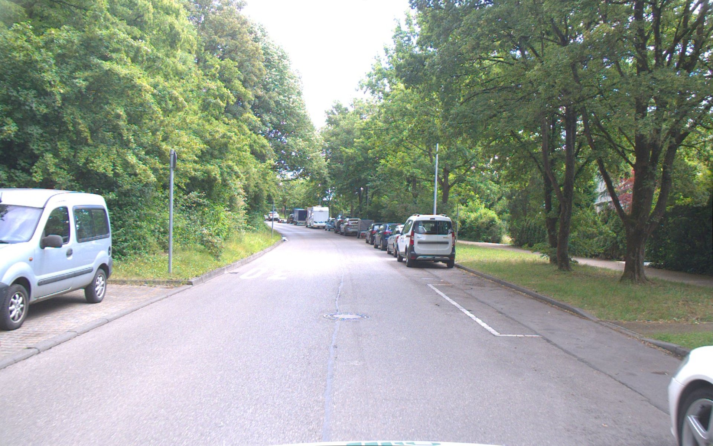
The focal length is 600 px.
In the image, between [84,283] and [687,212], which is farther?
[687,212]

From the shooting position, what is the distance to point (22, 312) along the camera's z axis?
312 inches

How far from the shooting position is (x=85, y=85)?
44.7ft

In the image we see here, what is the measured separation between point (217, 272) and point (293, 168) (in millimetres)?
38587

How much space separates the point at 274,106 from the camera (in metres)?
46.4

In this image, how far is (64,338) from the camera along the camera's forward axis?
737 cm

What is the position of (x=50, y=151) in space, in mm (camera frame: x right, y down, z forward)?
(-7172, -1487, 13803)

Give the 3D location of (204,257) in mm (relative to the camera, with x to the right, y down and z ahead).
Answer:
(-4545, 1043, 17213)

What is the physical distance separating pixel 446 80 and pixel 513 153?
198 inches

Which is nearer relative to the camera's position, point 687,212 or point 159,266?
point 159,266

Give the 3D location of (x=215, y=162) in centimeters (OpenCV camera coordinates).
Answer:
(-515, -189, 2096)

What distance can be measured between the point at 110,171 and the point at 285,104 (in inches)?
1351

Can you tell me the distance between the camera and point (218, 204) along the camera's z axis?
2564 centimetres

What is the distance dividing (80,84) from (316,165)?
118 ft

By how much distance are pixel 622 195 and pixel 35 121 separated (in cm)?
1375

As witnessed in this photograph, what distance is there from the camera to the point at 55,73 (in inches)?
542

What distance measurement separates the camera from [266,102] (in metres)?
46.2

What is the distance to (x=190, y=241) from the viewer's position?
64.4 feet

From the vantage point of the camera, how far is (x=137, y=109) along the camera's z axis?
15676mm

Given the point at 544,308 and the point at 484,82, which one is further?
the point at 484,82

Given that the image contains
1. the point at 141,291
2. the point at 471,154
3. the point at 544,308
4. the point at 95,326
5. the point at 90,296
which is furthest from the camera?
the point at 471,154

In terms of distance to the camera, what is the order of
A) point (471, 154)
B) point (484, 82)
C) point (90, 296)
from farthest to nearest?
point (471, 154) → point (484, 82) → point (90, 296)

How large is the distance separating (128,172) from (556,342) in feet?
37.9
